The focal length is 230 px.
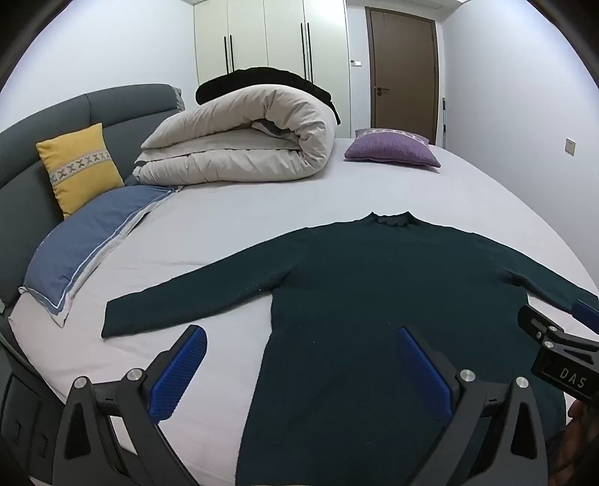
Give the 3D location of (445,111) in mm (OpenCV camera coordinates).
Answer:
(1812, -1825, 1967)

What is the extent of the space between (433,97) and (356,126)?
1.14 m

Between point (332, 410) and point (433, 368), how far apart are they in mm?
188

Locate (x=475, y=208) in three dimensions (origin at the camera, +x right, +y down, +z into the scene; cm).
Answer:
(55.4, -16.0, 55.2)

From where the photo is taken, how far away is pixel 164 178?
31.97 inches

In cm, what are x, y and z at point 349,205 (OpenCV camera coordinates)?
(13.4, -14.3, 59.1)

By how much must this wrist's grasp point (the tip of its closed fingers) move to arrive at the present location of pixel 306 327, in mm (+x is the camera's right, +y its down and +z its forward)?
(11, 57, 168)

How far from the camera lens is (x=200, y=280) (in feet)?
1.26

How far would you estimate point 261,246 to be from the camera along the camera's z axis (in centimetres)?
45.4

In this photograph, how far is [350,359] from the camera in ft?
0.85

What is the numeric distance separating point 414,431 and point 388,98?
9.711 ft

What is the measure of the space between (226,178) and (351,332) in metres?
0.72

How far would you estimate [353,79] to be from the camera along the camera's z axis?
1.90m

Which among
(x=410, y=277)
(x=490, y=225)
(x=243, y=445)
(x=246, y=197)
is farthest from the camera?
(x=246, y=197)

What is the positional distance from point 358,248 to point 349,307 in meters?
0.14

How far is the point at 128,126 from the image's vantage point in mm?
887

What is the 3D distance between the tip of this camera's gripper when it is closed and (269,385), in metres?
0.16

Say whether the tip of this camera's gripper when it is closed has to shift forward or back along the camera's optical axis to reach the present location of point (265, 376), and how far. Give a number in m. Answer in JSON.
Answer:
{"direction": "forward", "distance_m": 0.116}

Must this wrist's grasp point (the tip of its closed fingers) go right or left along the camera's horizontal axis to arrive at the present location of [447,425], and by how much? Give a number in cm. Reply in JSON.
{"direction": "right", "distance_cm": 4.4}

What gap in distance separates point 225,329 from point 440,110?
3191 millimetres

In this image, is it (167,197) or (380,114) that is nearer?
(167,197)

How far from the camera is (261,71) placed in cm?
66.7

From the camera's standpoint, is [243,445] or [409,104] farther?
[409,104]

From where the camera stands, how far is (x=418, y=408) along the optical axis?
0.19 metres

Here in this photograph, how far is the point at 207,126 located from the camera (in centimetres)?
71.3

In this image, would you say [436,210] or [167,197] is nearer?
[436,210]

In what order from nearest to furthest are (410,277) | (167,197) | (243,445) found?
(243,445) < (410,277) < (167,197)
